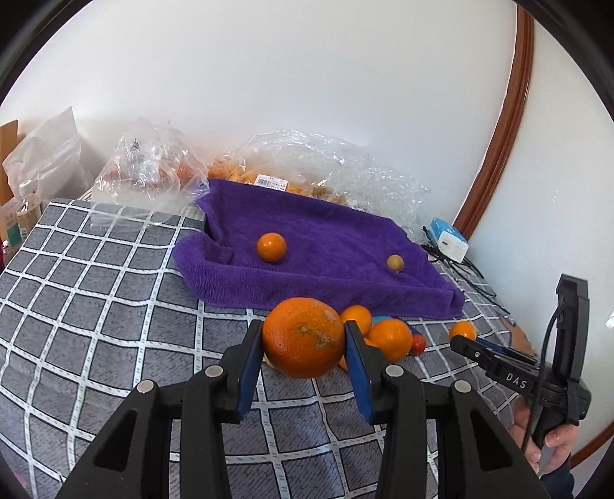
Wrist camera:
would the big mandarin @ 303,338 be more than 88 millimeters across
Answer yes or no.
No

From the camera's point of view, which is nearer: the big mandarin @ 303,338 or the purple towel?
The big mandarin

